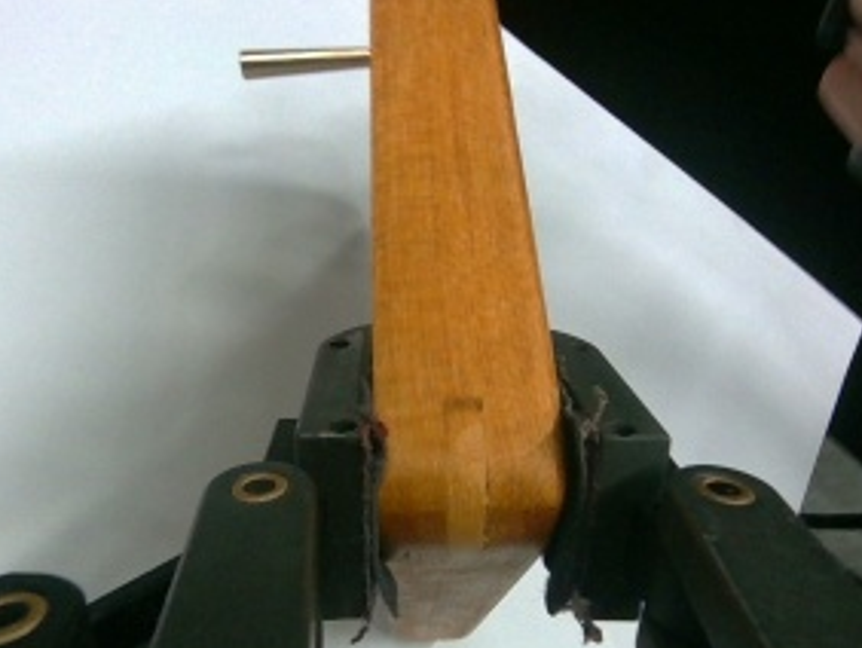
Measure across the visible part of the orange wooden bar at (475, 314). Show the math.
Actual size ≈ 2.2 cm
Endpoints: (373, 319), (541, 311)
Size in the image = √((541 − 373)² + (319 − 311)²) = 168 px
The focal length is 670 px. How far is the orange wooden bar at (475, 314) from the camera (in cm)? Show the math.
Depth = focal length × actual size ÷ size in the image = 670 × 2.2 ÷ 168 = 8.8 cm
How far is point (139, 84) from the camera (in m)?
0.256
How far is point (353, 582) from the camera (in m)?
0.080
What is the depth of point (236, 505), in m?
0.070
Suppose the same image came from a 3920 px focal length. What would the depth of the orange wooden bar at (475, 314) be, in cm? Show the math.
Depth = focal length × actual size ÷ size in the image = 3920 × 2.2 ÷ 168 = 51.3 cm
